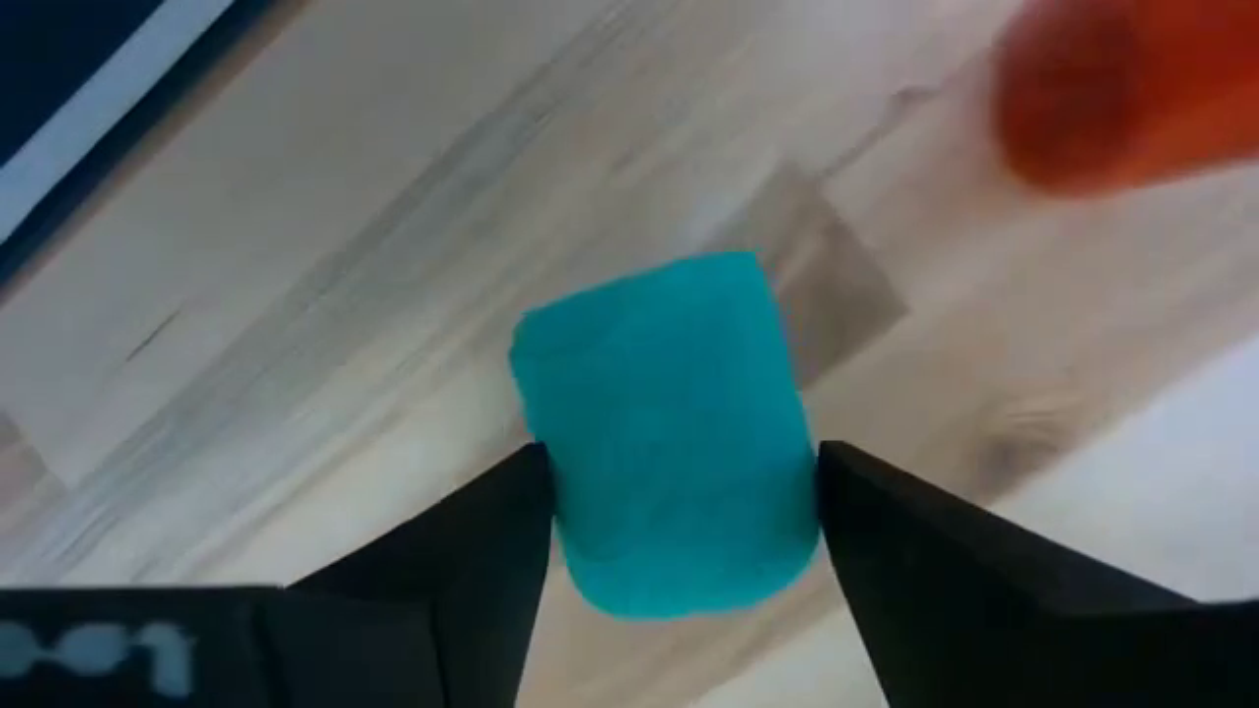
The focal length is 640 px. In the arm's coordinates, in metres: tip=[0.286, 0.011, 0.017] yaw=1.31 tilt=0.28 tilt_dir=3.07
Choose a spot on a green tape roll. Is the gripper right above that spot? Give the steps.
Green tape roll: at (669, 463)
Going straight down, the gripper lands at: (692, 471)
Gap right in the image ≈ -0.004 m
Gap up in the image ≈ 0.004 m
Image right, in the arm's axes = (cos(yaw), sin(yaw)) = (cos(1.31), sin(1.31)) = (0.258, 0.966)
Image up, in the arm's axes = (-sin(yaw), cos(yaw)) = (-0.966, 0.258)
Move = gap right * image right + gap up * image up = -0.004 * (0.258, 0.966) + 0.004 * (-0.966, 0.258) = (-0.005, -0.003) m
Target = tip + move = (0.286, 0.011) + (-0.005, -0.003) = (0.281, 0.008) m
Length of the move = sqrt((-0.005)^2 + (-0.003)^2) = 0.006 m
Lined up (within 0.02 m)? 0.006 < 0.02, so yes
